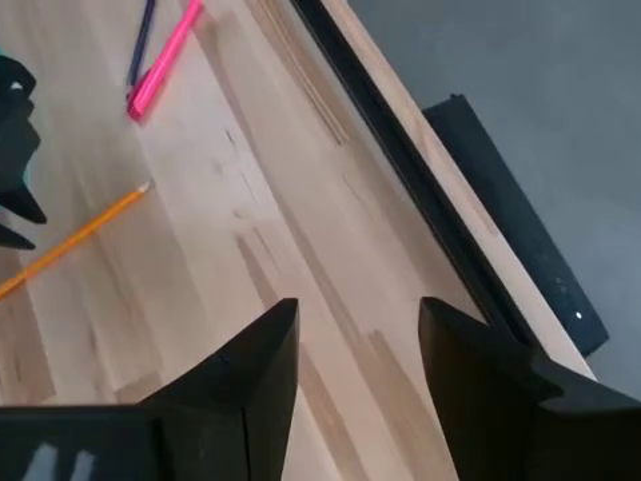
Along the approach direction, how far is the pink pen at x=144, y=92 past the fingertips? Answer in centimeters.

33 cm.

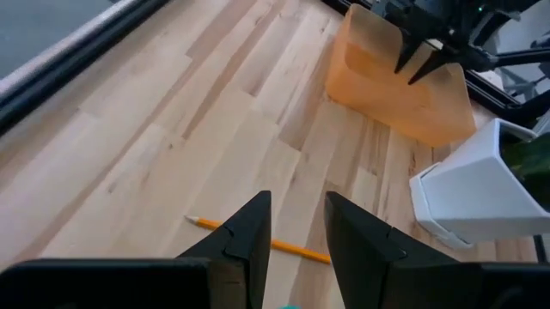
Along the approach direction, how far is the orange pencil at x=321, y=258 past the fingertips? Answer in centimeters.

16 cm.

